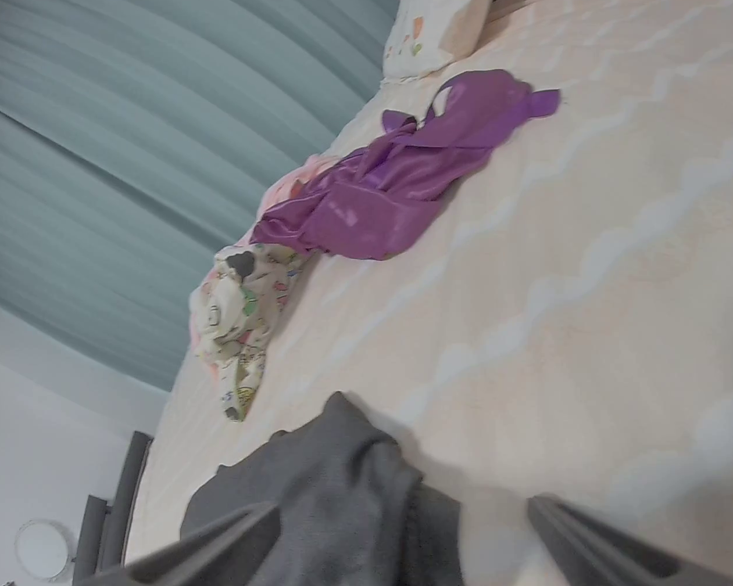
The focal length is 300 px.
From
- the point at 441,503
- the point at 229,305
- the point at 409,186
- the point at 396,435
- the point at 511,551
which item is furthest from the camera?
the point at 229,305

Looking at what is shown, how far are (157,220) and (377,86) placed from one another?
1344mm

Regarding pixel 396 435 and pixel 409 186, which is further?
pixel 409 186

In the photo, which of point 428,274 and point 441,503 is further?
point 428,274

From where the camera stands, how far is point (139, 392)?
2276 mm

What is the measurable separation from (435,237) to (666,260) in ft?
0.462

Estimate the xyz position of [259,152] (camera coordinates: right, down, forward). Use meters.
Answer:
(-0.523, -0.697, 1.424)

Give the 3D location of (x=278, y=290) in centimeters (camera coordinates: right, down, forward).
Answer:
(-11.8, -0.5, 40.6)

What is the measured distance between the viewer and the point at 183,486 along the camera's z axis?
0.416 m

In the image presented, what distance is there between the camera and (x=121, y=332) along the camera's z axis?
79.13 inches

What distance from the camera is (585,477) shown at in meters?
0.064

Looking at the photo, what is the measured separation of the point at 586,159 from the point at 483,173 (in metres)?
0.075

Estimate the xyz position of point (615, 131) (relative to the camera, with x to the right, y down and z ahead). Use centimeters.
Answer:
(13.0, -9.5, 12.6)

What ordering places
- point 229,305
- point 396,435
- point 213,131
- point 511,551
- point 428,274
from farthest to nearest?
point 213,131 → point 229,305 → point 428,274 → point 396,435 → point 511,551

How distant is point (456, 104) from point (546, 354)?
20.4 centimetres

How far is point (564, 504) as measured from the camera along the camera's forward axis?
0.202 feet

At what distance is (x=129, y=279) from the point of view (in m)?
1.759

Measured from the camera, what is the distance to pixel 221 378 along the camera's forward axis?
340 mm

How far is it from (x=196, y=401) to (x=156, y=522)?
315 millimetres

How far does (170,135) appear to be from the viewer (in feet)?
4.285

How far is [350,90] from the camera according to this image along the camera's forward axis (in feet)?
4.242

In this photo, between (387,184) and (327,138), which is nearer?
(387,184)
